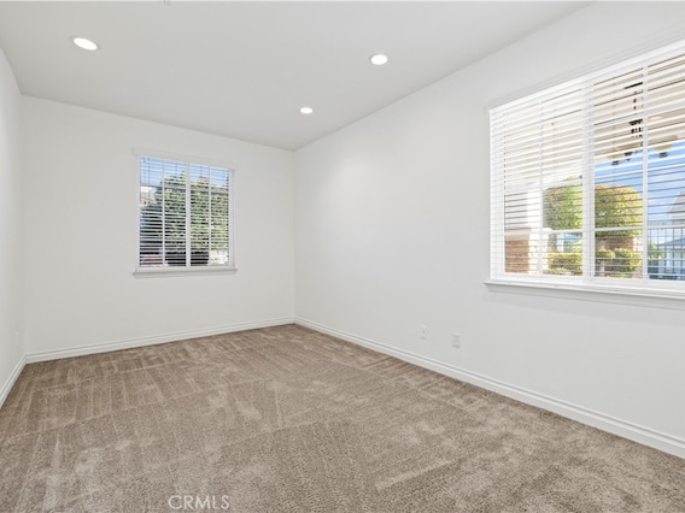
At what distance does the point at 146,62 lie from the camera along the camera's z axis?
307 centimetres

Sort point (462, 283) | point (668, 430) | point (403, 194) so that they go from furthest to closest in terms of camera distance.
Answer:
point (403, 194)
point (462, 283)
point (668, 430)

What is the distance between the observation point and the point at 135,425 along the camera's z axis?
2.45m

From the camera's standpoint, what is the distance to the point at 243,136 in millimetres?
5052

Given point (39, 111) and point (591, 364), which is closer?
point (591, 364)

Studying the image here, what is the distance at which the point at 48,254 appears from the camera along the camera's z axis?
3.94 meters

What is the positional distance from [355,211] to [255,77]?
1.85 meters

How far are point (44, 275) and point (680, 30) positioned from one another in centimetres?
565

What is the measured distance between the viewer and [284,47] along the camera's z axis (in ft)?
9.24

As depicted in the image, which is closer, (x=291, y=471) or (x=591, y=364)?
(x=291, y=471)

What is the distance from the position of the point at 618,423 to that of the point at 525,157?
76.1 inches

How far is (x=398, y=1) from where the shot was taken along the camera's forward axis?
7.50 feet

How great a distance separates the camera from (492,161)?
2.87 metres

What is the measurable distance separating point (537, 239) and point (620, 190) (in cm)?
62

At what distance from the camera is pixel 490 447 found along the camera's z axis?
2074mm

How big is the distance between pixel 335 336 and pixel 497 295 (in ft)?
8.10

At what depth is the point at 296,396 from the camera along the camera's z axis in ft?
9.46

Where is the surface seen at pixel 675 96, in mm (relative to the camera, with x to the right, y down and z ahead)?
(1939, -927, 1984)

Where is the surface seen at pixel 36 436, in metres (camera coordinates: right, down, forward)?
(-1.93, 1.14, 2.33)

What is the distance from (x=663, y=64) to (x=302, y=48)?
2.41 meters

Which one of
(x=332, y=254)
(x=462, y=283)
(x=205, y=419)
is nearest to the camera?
(x=205, y=419)

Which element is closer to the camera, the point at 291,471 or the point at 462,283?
the point at 291,471

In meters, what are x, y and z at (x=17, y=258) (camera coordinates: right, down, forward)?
(-3.13, 0.02, 3.55)
